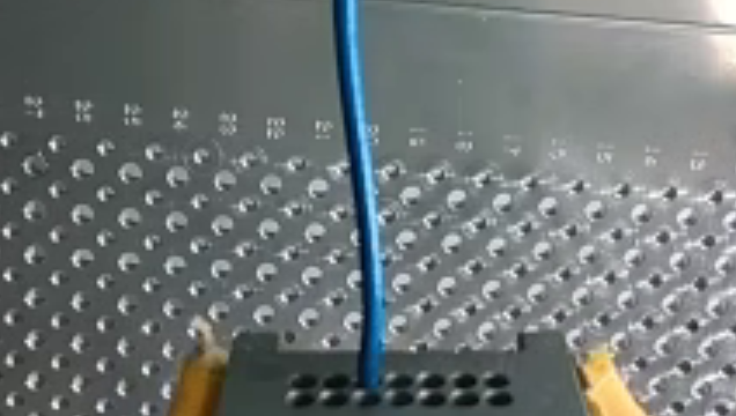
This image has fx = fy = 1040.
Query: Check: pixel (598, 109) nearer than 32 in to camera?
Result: yes
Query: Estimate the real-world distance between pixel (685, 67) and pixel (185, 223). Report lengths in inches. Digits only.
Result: 8.7
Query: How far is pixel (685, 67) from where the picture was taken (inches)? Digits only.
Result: 17.0
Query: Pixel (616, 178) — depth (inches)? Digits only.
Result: 17.5
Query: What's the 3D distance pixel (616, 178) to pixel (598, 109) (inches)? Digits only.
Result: 1.2
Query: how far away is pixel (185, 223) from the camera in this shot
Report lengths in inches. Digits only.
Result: 17.8
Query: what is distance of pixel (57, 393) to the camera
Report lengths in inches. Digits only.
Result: 18.6
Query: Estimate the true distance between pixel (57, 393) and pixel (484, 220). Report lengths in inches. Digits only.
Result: 8.2
